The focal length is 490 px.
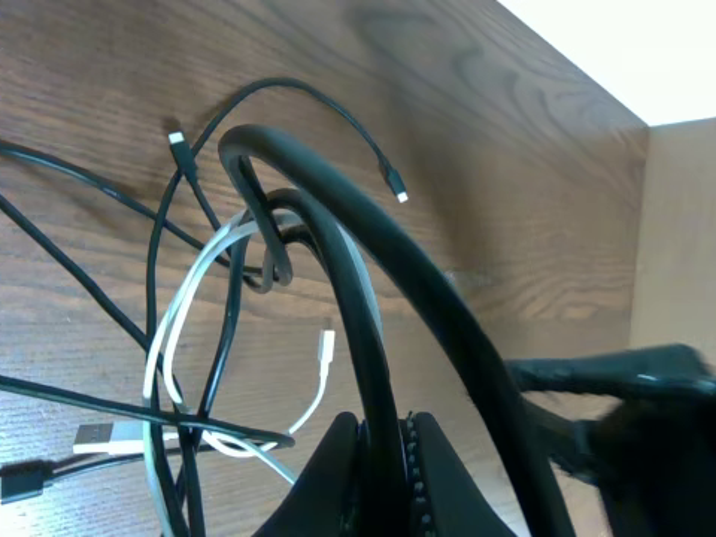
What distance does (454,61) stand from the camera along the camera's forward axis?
481 mm

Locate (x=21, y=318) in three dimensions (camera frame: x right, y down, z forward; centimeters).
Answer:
(-17.8, 2.7, 26.6)

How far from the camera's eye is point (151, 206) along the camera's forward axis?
305 millimetres

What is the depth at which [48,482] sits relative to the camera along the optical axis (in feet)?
0.915

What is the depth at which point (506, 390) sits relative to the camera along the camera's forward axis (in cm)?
7.1

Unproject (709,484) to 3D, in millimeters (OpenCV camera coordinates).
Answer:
(111, 68, 146)

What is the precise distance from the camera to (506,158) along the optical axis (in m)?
0.553

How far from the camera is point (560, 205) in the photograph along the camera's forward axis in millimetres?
645

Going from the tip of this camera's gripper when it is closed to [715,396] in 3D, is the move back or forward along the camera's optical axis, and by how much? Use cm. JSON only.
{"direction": "forward", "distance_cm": 6.1}

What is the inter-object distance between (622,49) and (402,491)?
2.287ft

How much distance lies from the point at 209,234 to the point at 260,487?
193 millimetres

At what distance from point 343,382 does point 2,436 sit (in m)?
0.232

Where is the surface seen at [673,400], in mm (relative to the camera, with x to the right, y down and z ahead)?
(110, 46, 161)

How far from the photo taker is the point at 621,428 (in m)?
0.173

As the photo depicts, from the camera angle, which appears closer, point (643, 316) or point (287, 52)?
point (287, 52)

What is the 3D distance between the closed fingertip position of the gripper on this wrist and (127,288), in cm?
25.0

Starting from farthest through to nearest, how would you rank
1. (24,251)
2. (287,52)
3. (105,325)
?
(287,52) → (105,325) → (24,251)

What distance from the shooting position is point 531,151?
589mm

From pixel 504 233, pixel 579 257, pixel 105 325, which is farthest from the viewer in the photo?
pixel 579 257

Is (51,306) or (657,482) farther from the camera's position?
(51,306)

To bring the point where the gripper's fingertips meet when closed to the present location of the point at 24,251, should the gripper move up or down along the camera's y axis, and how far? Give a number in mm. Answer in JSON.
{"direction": "up", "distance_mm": 43}

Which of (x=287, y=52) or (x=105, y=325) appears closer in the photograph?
(x=105, y=325)

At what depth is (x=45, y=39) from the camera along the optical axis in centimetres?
26.4

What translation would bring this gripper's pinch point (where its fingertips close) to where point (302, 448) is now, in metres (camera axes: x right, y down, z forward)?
(-0.049, 0.110, 0.296)

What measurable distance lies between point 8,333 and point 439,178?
362 millimetres

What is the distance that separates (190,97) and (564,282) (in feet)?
1.794

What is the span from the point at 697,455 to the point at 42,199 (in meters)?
0.320
